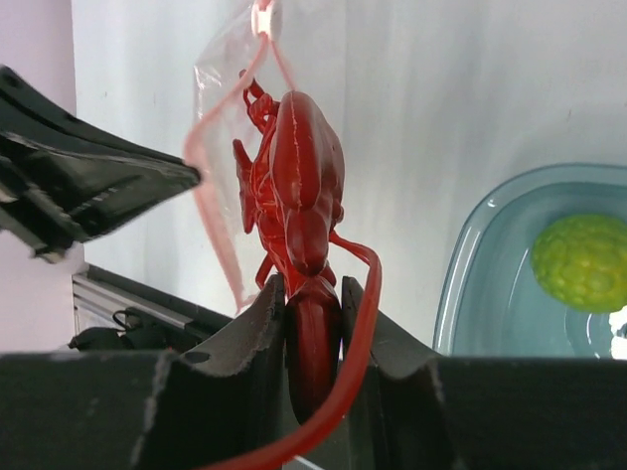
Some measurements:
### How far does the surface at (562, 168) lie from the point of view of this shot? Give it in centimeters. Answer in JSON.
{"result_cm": 26.9}

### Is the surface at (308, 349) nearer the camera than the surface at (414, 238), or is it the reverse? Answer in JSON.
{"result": "surface at (308, 349)"}

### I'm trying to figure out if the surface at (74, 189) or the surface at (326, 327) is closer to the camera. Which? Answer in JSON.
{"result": "surface at (326, 327)"}

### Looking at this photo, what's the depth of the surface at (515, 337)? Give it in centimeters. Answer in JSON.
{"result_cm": 36.3}

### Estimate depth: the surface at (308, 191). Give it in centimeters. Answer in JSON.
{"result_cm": 11.6}

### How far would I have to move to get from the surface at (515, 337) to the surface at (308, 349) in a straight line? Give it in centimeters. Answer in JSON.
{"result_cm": 32.7}

